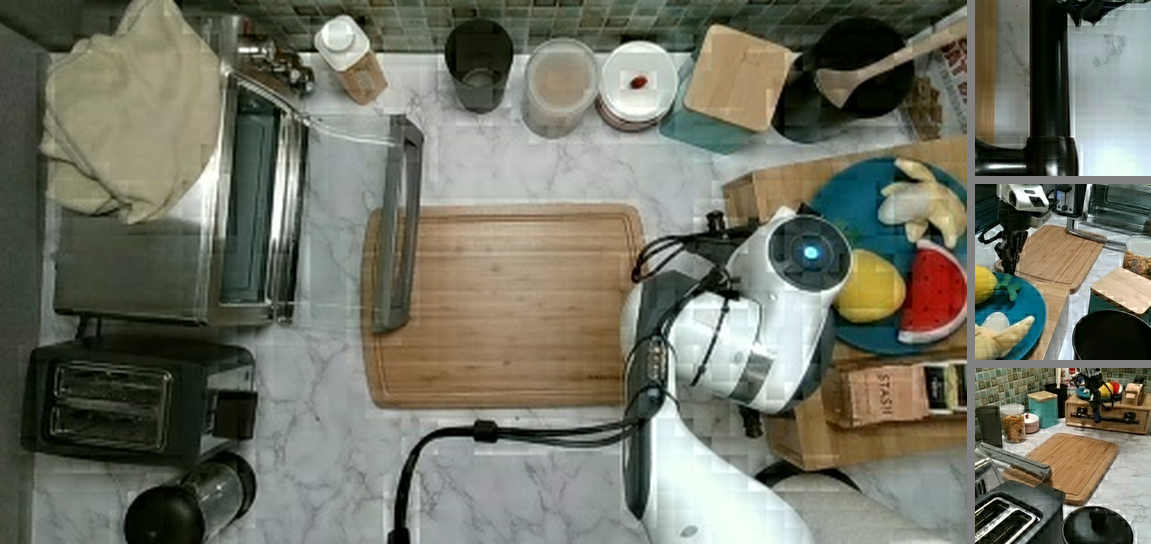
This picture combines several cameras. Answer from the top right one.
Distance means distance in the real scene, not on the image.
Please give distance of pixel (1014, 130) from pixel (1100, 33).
~9.4 cm.
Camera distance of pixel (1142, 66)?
~22.4 cm.
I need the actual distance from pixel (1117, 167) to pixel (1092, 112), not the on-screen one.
~3.9 cm.
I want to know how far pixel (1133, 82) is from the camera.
~22.1 cm.
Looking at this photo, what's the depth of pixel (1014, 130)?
~21.3 cm.
